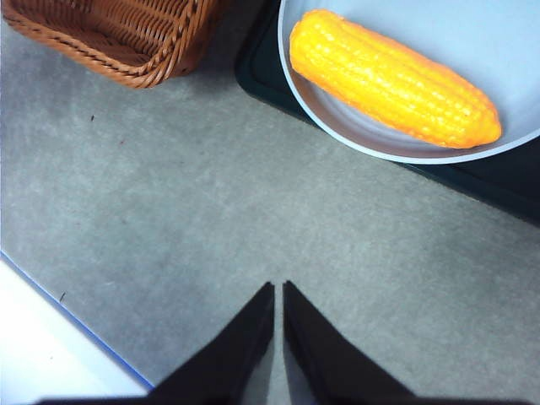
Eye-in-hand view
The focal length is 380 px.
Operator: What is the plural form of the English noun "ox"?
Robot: The plural form of "ox" is "oxen".
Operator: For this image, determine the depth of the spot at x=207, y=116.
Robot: 30.0 centimeters
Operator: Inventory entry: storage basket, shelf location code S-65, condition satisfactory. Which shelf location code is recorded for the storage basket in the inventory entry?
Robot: The recorded shelf location code is S-65.
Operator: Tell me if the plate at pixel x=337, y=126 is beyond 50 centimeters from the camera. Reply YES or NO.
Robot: NO
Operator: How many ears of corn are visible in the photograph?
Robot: One ear
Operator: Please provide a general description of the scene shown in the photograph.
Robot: A grey, speckled surface is viewed from above, with a yellow ear of corn resting in a pale, round dish at the upper right. Part of a brown woven basket appears at the upper left, and a dark object lies beneath the dish. Dark gripper fingers are visible at the bottom edge, and a white area with a blue border occupies the lower left corner.
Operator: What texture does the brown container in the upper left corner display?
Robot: A woven, wicker-like texture
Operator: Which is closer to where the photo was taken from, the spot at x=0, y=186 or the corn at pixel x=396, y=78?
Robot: the corn at pixel x=396, y=78
